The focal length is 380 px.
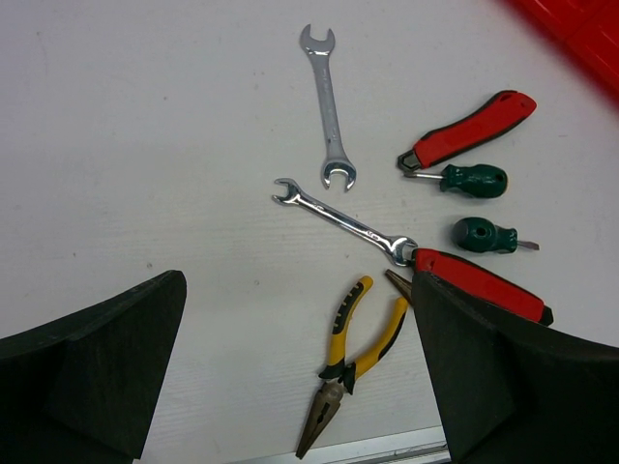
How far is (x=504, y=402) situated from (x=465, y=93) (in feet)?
1.264

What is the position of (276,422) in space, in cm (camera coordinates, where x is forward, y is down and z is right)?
(31.6, 15.6, -3.0)

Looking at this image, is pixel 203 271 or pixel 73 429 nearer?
pixel 73 429

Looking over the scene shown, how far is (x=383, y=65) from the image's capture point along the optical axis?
0.383m

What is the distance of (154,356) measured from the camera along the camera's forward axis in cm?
12.2

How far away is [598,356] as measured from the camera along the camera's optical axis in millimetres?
61

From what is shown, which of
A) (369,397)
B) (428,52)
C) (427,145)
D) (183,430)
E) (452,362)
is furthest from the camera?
(428,52)

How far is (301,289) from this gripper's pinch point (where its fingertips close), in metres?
0.189

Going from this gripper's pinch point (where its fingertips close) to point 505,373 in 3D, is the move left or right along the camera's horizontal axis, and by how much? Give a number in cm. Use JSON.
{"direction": "right", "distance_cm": 4.6}

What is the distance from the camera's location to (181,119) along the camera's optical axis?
34.1 centimetres

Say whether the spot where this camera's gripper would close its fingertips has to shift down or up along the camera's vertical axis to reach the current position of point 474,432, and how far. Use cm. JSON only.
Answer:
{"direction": "down", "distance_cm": 3.2}

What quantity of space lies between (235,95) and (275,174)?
85 mm

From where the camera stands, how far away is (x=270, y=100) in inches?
14.08

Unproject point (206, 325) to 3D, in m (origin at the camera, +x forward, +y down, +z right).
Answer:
(0.319, 0.074, -0.089)

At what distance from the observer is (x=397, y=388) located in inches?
13.25

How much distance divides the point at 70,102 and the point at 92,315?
0.311 metres

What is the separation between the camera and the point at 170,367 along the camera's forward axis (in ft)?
1.016

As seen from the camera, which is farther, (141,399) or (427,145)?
(427,145)

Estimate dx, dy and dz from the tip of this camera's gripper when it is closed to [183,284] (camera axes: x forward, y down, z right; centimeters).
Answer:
(0.2, 0.3, -4.6)

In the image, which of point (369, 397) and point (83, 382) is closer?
point (83, 382)

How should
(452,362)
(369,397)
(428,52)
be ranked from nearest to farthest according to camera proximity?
1. (452,362)
2. (369,397)
3. (428,52)

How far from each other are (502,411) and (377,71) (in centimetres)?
36.6

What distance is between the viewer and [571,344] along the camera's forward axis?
0.073 meters

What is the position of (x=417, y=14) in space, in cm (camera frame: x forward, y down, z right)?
(39.9, -23.7, 11.2)

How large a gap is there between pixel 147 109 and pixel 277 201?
0.143 metres

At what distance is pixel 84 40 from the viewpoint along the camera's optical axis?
1.108 ft

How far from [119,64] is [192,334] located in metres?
0.252
